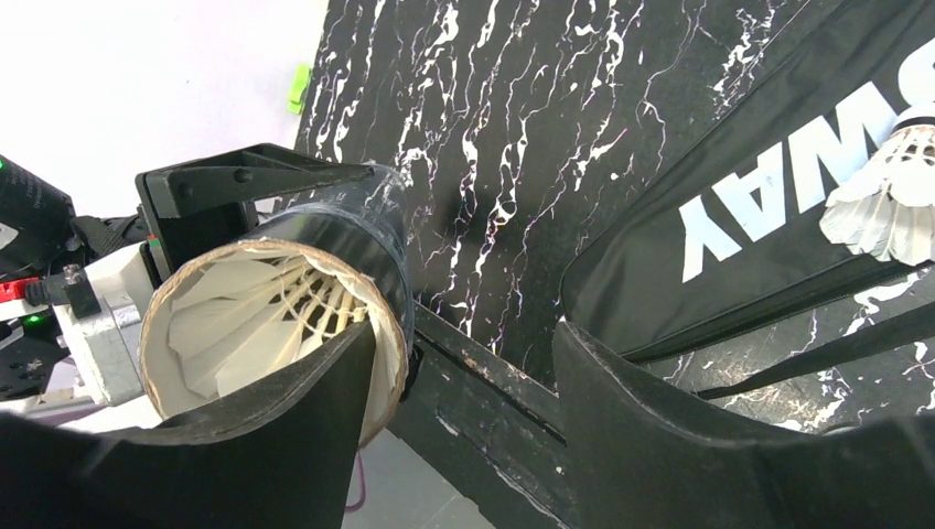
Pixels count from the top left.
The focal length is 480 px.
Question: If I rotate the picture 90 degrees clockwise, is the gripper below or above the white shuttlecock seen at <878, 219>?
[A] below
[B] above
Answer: B

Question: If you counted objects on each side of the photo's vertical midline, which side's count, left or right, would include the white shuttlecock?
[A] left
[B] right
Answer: B

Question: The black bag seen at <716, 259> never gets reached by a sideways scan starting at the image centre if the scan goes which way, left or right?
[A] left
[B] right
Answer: A

